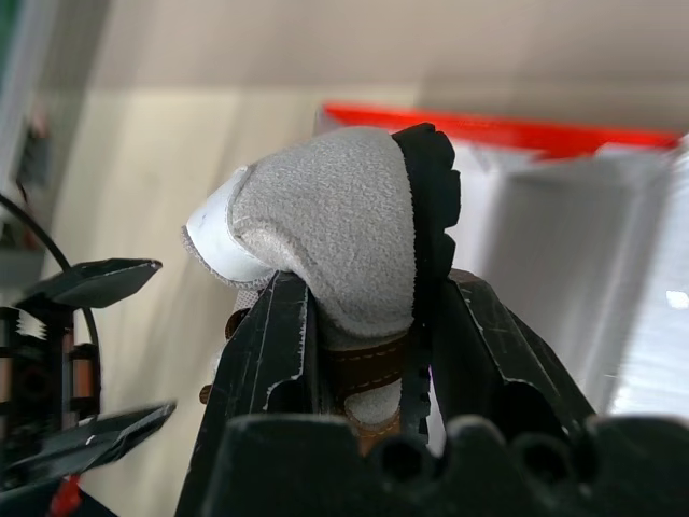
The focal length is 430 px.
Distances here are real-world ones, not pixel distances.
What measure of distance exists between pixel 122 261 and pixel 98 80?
326 mm

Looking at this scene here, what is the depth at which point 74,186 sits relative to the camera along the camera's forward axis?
42.7 cm

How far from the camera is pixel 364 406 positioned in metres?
0.09

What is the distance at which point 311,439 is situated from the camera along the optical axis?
0.06 metres

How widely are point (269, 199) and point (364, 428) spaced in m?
0.05

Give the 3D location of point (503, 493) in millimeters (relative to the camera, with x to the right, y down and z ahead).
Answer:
(20, 29, 51)

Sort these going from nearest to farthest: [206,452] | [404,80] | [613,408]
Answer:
[206,452] < [613,408] < [404,80]

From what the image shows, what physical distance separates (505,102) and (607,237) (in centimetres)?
8.8

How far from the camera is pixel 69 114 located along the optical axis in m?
0.44

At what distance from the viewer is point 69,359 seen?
204mm

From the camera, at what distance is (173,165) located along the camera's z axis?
35.9 cm

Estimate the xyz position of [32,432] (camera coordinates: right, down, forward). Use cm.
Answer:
(-12.7, 7.2, 17.4)

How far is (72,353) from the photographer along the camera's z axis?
0.677ft

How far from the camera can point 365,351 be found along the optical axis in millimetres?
83

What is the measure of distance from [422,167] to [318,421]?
0.166 ft

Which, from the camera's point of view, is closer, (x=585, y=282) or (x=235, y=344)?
(x=235, y=344)

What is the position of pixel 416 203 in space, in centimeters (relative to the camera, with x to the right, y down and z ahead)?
(1.4, -1.0, 8.1)

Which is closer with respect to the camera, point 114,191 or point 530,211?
point 530,211

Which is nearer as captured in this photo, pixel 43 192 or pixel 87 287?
pixel 87 287

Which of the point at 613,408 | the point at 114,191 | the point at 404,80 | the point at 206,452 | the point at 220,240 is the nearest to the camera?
the point at 206,452

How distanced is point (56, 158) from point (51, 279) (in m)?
0.32

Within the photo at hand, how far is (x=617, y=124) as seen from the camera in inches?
7.91

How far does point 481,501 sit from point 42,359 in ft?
0.70
